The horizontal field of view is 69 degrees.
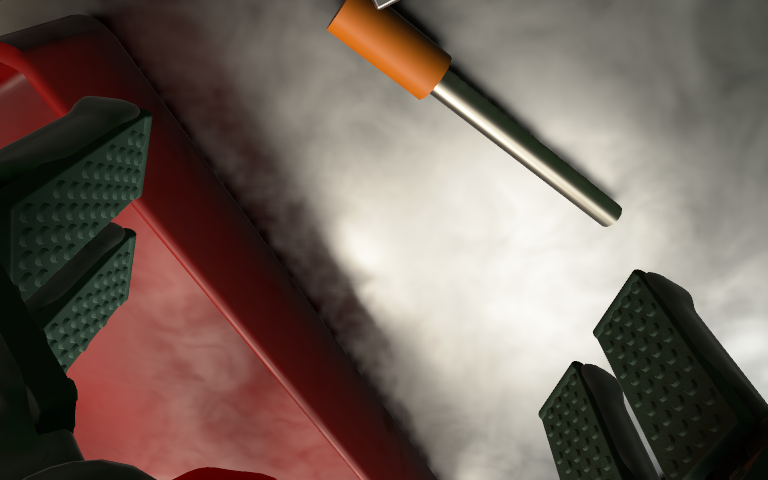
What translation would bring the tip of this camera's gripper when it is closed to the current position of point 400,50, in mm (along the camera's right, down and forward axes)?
(11, -104, 142)

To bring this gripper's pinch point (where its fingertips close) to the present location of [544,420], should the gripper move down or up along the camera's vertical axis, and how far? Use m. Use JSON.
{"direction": "down", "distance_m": 0.038}

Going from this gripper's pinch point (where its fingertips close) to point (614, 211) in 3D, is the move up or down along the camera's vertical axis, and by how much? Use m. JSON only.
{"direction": "up", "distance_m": 0.027}

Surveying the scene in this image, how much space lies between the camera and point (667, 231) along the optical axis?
355 millimetres

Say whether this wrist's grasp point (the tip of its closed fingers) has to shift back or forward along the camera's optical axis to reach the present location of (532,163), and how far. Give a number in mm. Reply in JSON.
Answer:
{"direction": "forward", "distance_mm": 180}

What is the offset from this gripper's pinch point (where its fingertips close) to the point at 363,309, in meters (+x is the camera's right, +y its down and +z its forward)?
(-0.012, 0.039, 0.259)

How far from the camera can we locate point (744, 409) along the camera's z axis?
3.71 inches

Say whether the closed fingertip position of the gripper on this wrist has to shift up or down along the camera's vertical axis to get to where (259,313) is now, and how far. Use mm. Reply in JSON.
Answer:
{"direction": "down", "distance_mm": 32}

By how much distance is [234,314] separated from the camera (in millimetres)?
301

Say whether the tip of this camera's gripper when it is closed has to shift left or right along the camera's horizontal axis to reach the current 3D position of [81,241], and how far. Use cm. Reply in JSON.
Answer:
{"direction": "left", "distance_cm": 5.3}

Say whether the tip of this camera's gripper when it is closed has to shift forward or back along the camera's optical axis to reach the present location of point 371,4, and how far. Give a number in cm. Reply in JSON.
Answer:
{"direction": "forward", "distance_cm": 13.5}

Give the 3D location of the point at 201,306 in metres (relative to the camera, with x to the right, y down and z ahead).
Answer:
(-0.127, 0.046, 0.388)

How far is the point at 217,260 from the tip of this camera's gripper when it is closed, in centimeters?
19.0

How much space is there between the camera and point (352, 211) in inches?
14.00

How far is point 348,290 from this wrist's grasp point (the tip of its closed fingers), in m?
0.253

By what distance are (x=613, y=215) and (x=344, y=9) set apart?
0.194 meters

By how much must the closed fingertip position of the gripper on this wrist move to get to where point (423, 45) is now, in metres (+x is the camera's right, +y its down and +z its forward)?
(0.023, -0.108, 0.145)

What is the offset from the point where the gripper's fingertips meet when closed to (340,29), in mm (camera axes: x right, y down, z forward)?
(-19, -114, 139)
